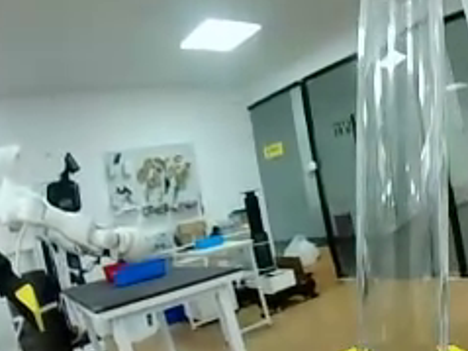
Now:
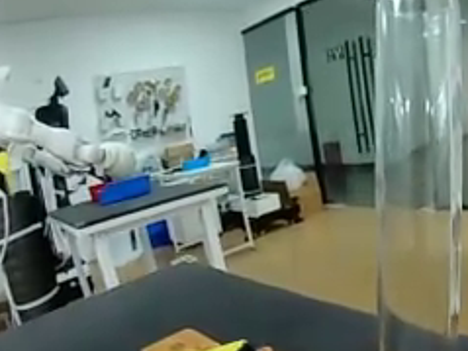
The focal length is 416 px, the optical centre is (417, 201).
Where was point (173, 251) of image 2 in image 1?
[189, 328]
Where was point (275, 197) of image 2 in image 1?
[289, 273]
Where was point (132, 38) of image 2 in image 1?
[140, 114]
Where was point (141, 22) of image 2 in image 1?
[149, 98]
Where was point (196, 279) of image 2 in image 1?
out of view
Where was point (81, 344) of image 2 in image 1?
out of view
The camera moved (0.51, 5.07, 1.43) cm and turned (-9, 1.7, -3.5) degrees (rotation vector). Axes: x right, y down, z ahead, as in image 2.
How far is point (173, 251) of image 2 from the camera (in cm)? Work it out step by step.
In image 1: (189, 328)
Lens distortion: too large to triangulate
Estimated depth ≈ 331.9 cm
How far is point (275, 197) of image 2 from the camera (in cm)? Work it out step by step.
In image 1: (289, 273)
Lens distortion: too large to triangulate
Estimated depth ≈ 366.5 cm
